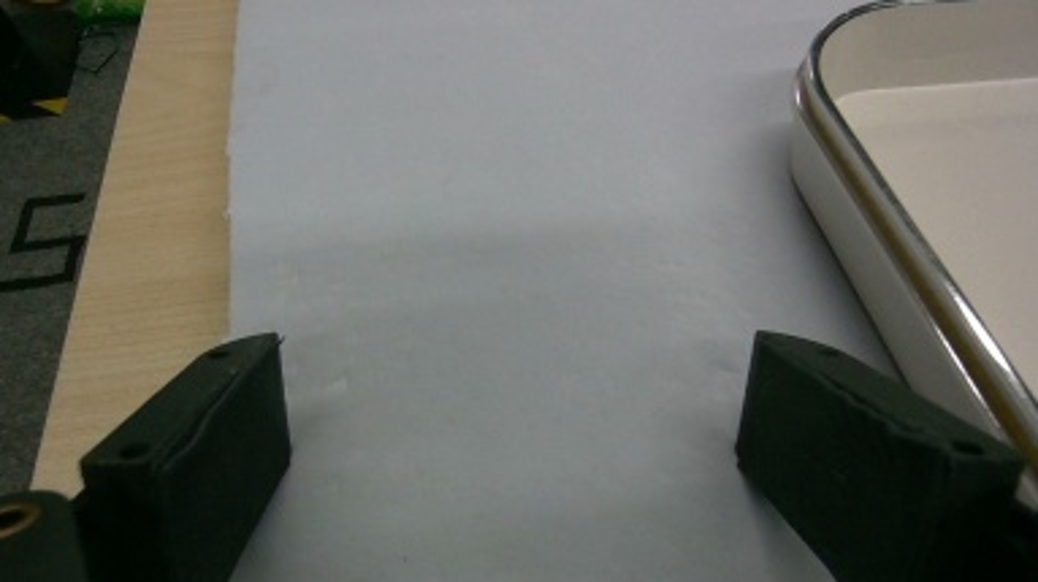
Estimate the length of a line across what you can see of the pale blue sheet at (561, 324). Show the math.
Actual size ≈ 13.0 cm
Edges: (234, 324), (868, 324)
Size in the image = 868 - 234 = 634 px
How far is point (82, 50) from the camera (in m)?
1.11
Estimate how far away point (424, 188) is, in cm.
14.0
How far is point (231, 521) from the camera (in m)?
0.07
